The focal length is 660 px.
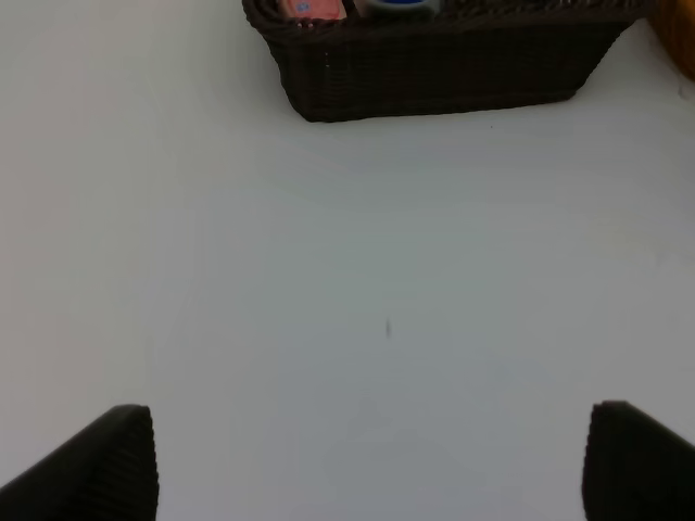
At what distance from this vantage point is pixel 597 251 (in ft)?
1.501

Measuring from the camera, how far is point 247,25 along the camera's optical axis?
58.5 cm

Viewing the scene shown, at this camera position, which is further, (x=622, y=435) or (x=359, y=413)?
(x=359, y=413)

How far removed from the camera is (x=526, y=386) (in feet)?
1.294

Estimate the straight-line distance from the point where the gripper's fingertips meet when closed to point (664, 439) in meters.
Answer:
0.049

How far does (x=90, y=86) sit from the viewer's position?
0.530m

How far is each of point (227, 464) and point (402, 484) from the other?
0.095 m

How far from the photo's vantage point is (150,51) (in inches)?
22.02

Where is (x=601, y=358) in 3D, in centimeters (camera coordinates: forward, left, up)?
(40.8, -15.2, -5.8)

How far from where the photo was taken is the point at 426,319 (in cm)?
41.8

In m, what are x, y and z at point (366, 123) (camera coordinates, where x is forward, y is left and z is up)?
(0.520, -0.010, 0.112)

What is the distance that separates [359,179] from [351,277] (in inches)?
3.47

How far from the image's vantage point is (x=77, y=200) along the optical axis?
462mm

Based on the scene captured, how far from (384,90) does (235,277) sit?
182mm

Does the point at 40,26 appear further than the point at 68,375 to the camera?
Yes

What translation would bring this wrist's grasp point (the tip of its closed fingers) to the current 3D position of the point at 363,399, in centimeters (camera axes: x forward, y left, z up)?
(26.1, -0.2, -4.9)

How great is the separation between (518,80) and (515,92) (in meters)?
0.013

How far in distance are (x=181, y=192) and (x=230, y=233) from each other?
52 millimetres

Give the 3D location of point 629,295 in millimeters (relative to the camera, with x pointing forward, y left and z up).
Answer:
(437, -182, -20)

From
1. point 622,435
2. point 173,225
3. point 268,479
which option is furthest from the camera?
point 173,225

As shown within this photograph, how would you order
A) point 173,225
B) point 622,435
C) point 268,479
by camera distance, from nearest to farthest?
1. point 622,435
2. point 268,479
3. point 173,225

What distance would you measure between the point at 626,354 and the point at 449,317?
11.0 cm

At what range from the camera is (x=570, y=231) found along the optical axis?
46.7 centimetres

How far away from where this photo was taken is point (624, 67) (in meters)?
0.577

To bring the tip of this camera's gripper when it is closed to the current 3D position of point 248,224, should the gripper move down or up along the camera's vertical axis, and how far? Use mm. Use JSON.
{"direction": "up", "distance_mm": 58}

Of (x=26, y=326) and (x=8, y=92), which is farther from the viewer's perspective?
(x=8, y=92)

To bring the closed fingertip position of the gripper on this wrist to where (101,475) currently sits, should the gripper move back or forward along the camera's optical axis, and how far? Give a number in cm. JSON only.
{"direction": "back", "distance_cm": 2.4}
